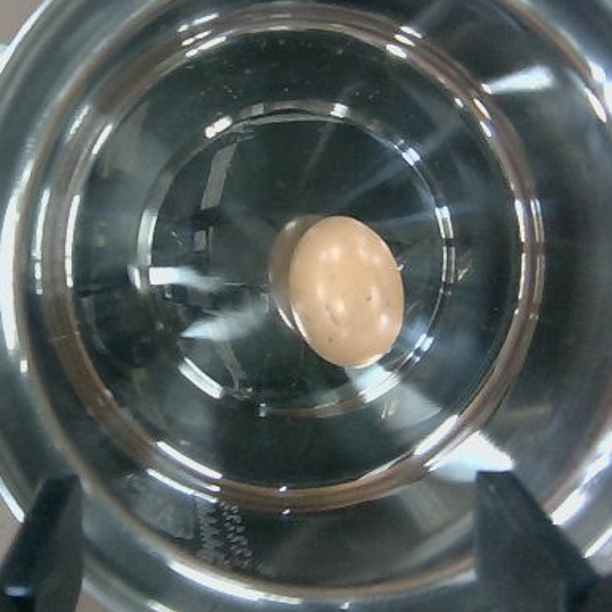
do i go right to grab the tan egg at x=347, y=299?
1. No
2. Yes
2.
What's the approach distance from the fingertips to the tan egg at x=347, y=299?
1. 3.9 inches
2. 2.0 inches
1.
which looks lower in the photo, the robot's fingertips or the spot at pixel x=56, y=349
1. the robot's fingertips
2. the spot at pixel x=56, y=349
1.
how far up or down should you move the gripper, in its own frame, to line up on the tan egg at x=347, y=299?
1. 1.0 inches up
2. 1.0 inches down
1.
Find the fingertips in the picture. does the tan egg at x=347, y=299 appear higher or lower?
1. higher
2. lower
1.
